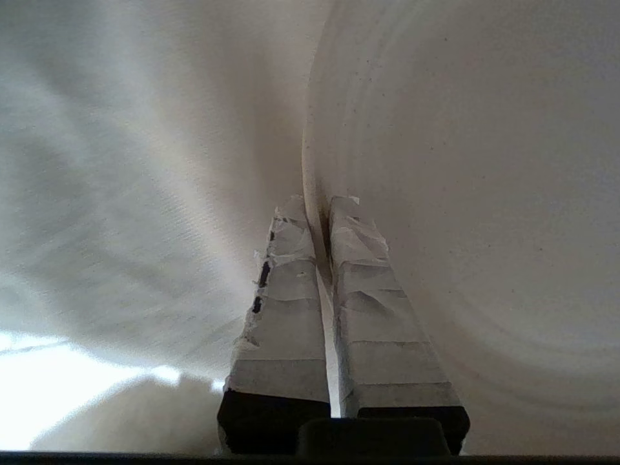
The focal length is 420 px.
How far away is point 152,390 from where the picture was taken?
57.8 cm

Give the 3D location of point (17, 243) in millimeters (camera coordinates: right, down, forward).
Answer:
(-379, 14, 518)

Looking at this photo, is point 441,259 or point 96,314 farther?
point 96,314

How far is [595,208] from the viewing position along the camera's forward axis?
20.2 cm

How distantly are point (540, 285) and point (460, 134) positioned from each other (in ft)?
0.27

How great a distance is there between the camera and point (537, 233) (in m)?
0.20

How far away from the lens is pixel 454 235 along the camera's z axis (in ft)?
0.64

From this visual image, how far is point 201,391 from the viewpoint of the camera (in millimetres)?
594

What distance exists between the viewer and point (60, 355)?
0.55m

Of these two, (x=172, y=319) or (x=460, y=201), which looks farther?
(x=172, y=319)

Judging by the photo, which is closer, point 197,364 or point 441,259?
point 441,259

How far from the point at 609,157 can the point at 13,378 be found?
0.68 metres

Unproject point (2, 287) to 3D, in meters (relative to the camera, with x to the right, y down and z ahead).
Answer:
(-0.412, 0.074, 0.532)

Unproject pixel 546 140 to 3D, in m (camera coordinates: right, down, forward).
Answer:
(0.106, -0.041, 0.195)

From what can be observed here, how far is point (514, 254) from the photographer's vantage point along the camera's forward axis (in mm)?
202

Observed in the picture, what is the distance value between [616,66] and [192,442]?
627 mm

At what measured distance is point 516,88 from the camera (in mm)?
187

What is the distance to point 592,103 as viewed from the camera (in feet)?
0.63

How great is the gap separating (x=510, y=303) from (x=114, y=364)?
1.770 feet

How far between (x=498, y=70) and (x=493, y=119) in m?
0.02
